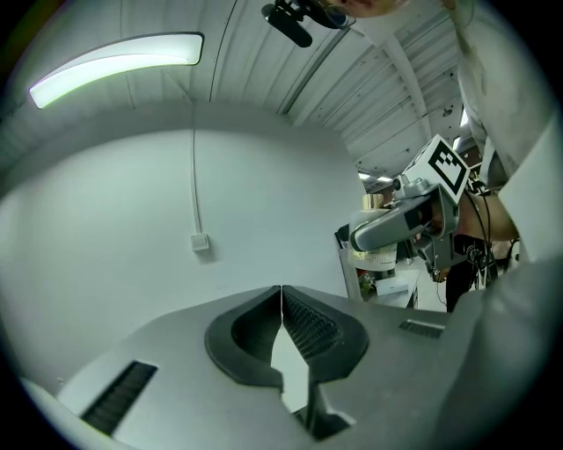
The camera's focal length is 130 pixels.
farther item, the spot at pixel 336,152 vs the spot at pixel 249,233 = spot at pixel 336,152
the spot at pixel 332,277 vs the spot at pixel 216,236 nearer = spot at pixel 216,236
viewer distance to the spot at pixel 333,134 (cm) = 166.6
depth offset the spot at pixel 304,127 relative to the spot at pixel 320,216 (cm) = 25.5
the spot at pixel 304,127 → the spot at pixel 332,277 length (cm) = 161.6
